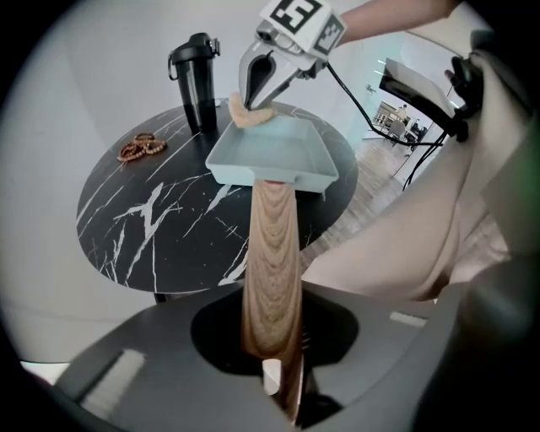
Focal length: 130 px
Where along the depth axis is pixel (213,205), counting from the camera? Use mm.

145

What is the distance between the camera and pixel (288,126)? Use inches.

9.1

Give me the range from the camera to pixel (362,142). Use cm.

217.0

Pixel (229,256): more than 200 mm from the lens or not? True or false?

False

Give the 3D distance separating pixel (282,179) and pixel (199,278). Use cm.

13.3

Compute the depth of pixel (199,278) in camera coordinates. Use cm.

10.2

